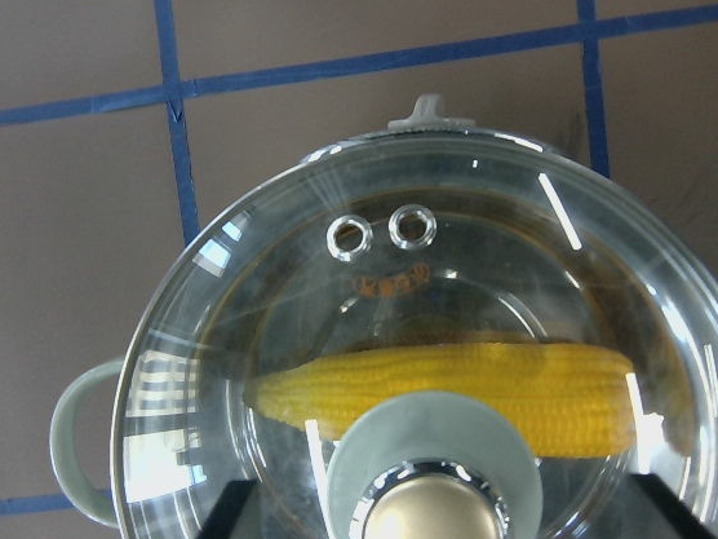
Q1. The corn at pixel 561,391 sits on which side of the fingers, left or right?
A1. right

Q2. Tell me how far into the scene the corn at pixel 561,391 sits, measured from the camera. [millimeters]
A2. ~254mm

